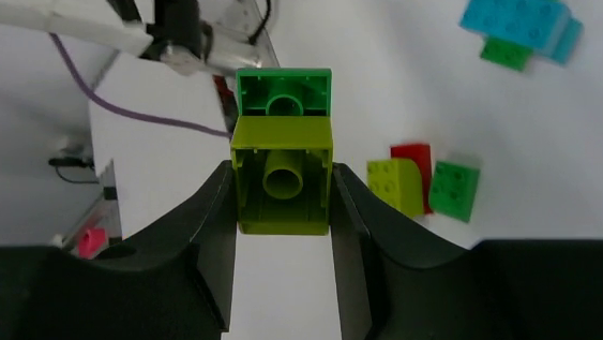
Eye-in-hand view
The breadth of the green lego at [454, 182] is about 3.5 centimeters.
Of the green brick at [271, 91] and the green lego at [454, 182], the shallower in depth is the green brick.
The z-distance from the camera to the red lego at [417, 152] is 37.7 centimeters.
